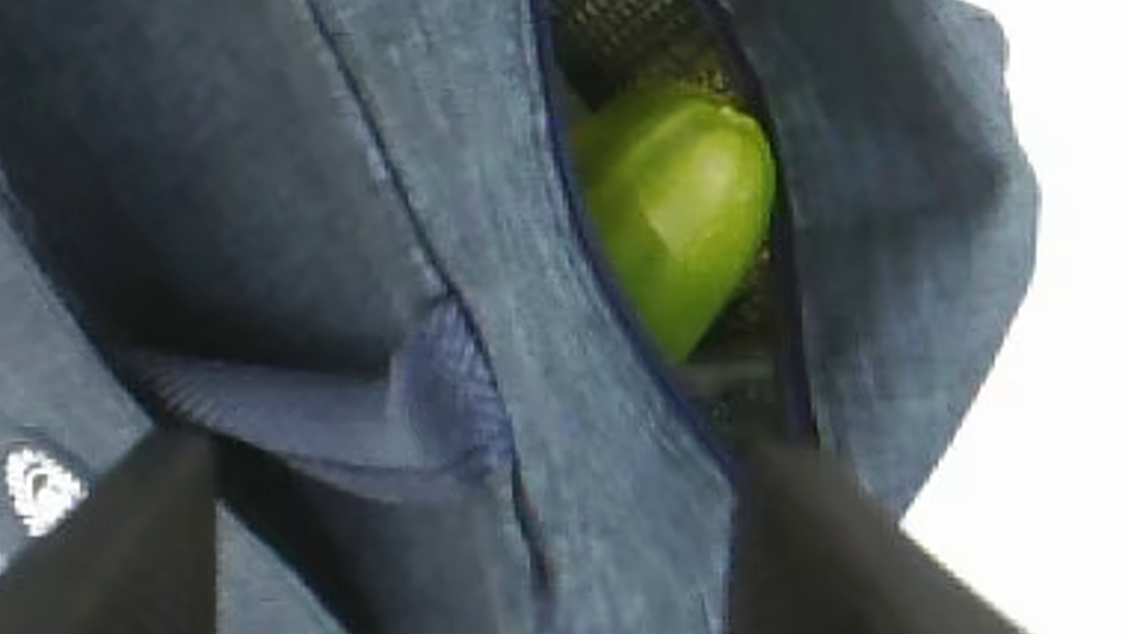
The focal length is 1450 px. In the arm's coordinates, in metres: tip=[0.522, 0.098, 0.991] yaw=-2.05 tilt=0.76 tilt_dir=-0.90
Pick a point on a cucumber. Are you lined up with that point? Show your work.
Cucumber: pixel (685, 211)
Where the gripper would land if it went straight down: (254, 529)
Gap right in the picture ≈ 0.060 m
Gap up in the picture ≈ 0.046 m
Picture right, in the arm's axes = (cos(yaw), sin(yaw)) = (cos(-2.05), sin(-2.05)) = (-0.461, -0.887)
Picture up, in the arm's axes = (-sin(yaw), cos(yaw)) = (0.887, -0.461)
Move = gap right · picture right + gap up · picture up = 0.060 · (-0.461, -0.887) + 0.046 · (0.887, -0.461) = (0.013, -0.074) m
Target = tip + move = (0.522, 0.098) + (0.013, -0.074) = (0.535, 0.024) m
Distance to move = √(0.013² + (-0.074)²) = 0.075 m
Lined up (within 0.02 m)? 0.075 ≥ 0.02, so no
